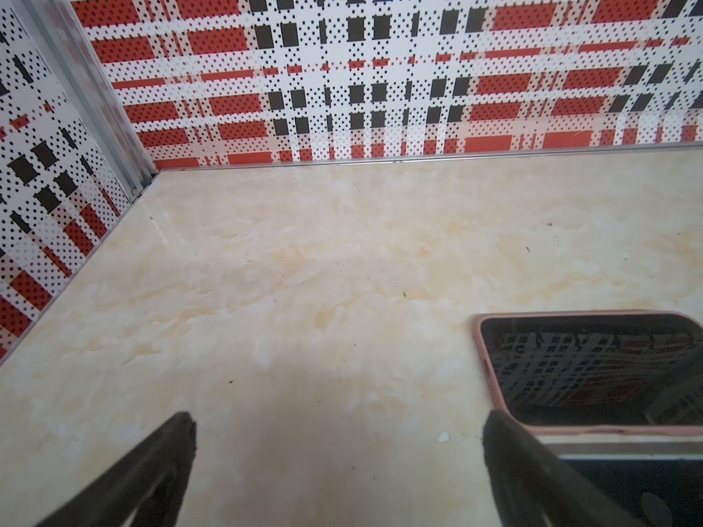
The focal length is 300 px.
the pink phone case @ 600,429 distance (gripper tips): 16.9 cm.
